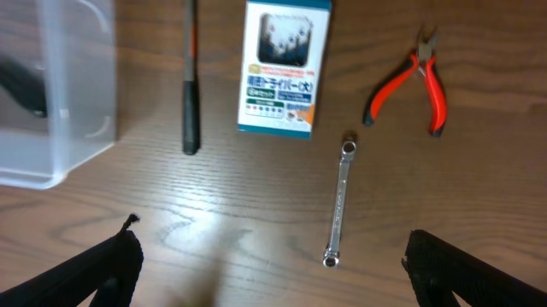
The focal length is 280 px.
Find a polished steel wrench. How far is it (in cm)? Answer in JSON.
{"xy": [331, 256], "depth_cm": 33.9}
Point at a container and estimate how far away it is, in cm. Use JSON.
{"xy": [57, 45], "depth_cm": 20.2}
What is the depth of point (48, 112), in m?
0.30
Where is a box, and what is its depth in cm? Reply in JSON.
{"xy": [285, 22], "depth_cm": 25.8}
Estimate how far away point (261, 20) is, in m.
0.26
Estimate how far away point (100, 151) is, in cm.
30.8
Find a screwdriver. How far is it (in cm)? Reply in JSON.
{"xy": [191, 96], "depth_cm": 29.3}
